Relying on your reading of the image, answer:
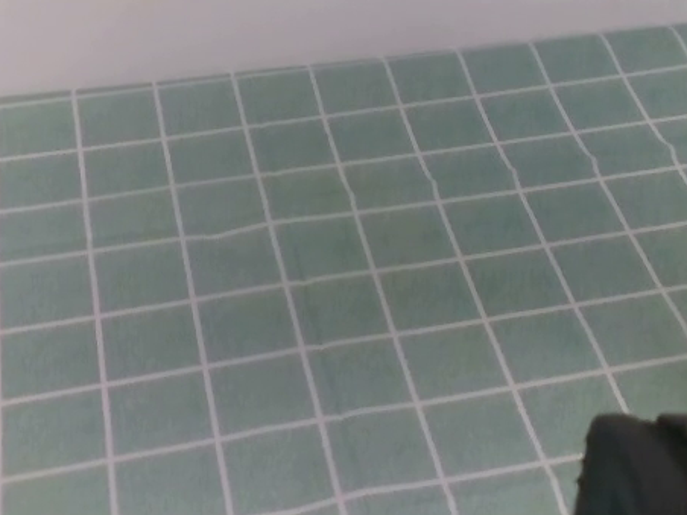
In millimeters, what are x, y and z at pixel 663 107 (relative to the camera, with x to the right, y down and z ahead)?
(180, -85, 532)

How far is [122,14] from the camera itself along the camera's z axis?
0.482 metres

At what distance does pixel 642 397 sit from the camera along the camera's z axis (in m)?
0.412

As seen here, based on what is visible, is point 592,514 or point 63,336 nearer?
point 592,514

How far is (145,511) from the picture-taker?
366mm

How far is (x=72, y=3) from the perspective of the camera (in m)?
0.471

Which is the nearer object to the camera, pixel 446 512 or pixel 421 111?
pixel 446 512

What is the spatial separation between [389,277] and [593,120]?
0.163 meters

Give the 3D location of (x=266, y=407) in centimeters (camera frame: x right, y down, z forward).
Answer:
(-3.3, 6.6, 39.9)

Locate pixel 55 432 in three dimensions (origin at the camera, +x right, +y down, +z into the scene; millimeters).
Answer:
(-122, 74, 387)

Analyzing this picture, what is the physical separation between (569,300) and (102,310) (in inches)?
8.67

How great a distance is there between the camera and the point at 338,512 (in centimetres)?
36.9

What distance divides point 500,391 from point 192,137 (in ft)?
0.722

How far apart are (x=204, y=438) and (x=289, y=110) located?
0.696 feet

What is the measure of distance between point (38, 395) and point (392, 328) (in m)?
0.161

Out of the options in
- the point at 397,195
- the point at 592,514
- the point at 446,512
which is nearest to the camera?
the point at 592,514

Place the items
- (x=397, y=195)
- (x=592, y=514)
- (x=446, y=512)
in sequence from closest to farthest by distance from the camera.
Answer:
(x=592, y=514), (x=446, y=512), (x=397, y=195)

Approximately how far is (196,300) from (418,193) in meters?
0.131

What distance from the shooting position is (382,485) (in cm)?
37.8

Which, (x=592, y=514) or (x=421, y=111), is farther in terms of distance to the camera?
(x=421, y=111)

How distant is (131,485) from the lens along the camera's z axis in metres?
0.372

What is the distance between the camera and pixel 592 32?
0.568m

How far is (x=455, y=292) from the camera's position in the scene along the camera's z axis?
0.443m
